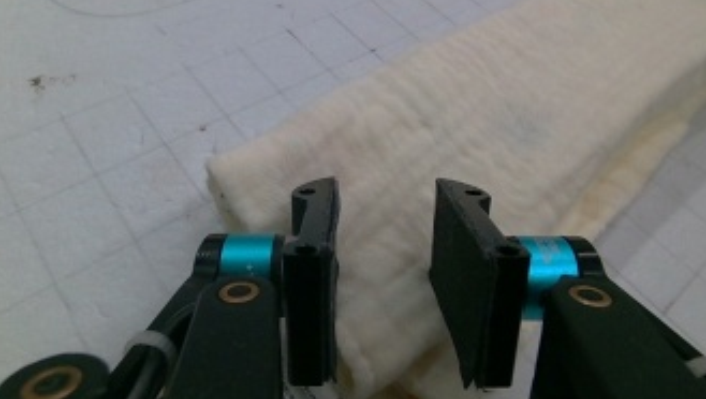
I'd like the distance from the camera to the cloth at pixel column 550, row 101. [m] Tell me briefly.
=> The cloth at pixel column 550, row 101 sits about 0.151m away.
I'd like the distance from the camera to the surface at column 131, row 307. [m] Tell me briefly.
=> The surface at column 131, row 307 sits about 0.107m away.
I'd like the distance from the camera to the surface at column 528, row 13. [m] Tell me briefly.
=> The surface at column 528, row 13 sits about 0.181m away.
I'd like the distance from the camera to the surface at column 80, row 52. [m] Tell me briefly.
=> The surface at column 80, row 52 sits about 0.148m away.
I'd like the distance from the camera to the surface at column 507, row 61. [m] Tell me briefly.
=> The surface at column 507, row 61 sits about 0.164m away.
